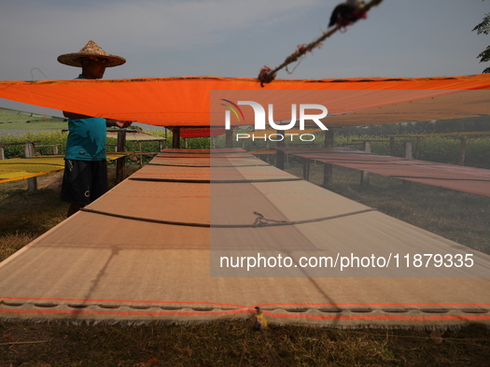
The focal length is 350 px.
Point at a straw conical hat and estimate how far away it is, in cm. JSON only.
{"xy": [90, 53], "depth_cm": 215.4}
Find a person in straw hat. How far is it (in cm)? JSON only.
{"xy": [87, 135], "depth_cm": 225.9}
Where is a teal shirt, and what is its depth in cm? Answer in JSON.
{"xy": [87, 138], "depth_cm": 226.2}
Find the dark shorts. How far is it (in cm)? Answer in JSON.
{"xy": [84, 181], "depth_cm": 228.7}
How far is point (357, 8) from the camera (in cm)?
74.2
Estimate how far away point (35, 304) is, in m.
0.985
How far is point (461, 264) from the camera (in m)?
1.162
